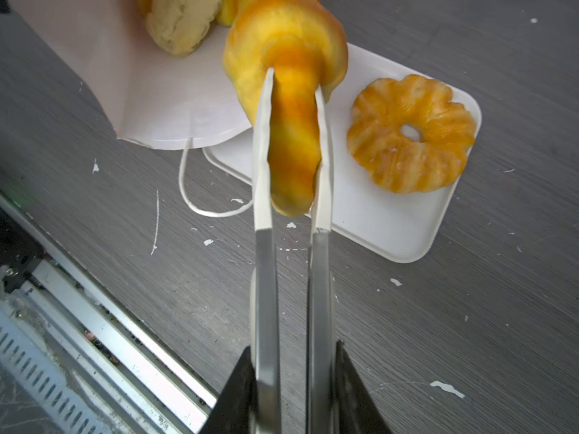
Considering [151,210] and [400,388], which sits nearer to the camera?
[400,388]

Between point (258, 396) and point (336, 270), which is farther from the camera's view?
point (336, 270)

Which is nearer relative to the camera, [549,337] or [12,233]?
[549,337]

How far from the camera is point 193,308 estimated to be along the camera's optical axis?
0.292 meters

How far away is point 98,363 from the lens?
28.8 cm

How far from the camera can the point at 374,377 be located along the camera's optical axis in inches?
10.27

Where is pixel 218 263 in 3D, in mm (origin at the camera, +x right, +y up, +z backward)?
(-87, -54, -300)

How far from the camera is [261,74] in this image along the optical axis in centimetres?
12.3

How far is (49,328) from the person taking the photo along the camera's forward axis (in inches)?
11.75

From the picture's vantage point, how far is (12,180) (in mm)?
347

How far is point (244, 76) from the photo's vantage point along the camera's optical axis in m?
0.131

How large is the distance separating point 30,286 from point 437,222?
1.666 feet

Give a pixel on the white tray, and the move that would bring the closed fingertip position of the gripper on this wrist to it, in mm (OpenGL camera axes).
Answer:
(386, 225), offset (115, 41, -193)

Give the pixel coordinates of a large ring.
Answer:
(411,133)

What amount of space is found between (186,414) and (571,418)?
401 millimetres

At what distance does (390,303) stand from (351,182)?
141 millimetres

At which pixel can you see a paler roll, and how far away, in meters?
(180, 26), 0.264 meters

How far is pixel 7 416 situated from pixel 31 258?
169 millimetres

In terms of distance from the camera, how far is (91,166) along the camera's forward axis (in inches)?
13.40

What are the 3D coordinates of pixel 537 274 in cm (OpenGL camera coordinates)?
(27.9, -6.0, -26.5)
